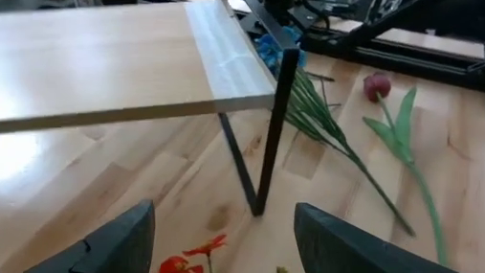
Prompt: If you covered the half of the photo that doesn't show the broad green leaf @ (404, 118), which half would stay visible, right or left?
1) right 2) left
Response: 1) right

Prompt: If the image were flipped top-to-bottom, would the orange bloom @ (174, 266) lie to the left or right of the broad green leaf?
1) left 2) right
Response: 1) left

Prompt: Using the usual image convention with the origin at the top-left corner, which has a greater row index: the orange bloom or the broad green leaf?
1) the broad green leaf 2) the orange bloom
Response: 2) the orange bloom

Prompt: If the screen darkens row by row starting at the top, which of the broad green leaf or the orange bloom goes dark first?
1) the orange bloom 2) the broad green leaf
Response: 2) the broad green leaf

